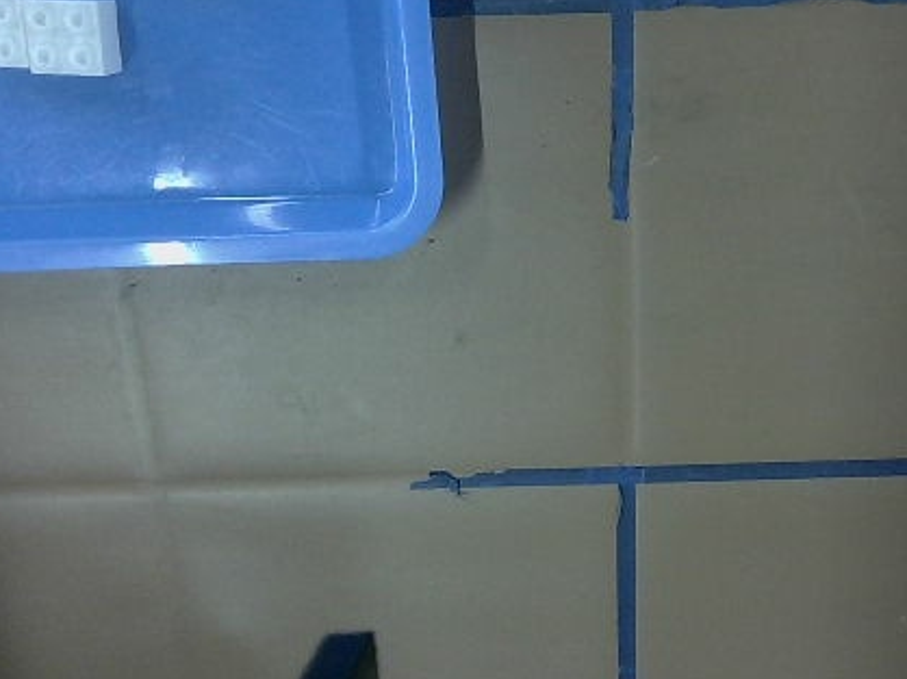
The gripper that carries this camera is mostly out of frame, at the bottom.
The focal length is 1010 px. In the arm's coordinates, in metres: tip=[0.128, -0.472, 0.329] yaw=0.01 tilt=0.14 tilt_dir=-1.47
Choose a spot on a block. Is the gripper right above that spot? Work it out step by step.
Block: pixel (72, 35)
Where the gripper would land: (621, 233)
Error right in the image ≈ -0.237 m
Error up in the image ≈ 0.097 m
Image right, in the arm's axes = (cos(yaw), sin(yaw)) = (cos(0.01), sin(0.01)) = (1.000, 0.010)
Image up, in the arm's axes = (-sin(yaw), cos(yaw)) = (-0.010, 1.000)
Move = error right × image right + error up × image up = -0.237 × (1.000, 0.010) + 0.097 × (-0.010, 1.000) = (-0.238, 0.095) m
Target = tip + move = (0.128, -0.472) + (-0.238, 0.095) = (-0.110, -0.377) m
Length of the move = √((-0.238)² + 0.095²) = 0.256 m
Lined up (within 0.02 m)? 0.256 ≥ 0.02, so no
